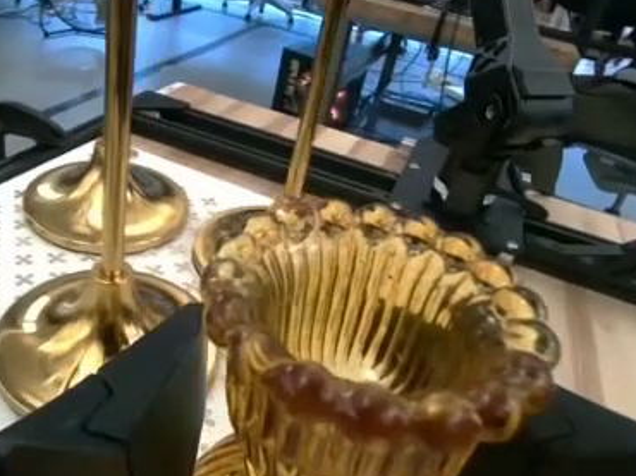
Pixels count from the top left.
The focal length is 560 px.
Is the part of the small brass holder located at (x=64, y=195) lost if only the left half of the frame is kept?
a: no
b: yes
a
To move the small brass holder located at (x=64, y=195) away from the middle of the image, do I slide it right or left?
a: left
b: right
a
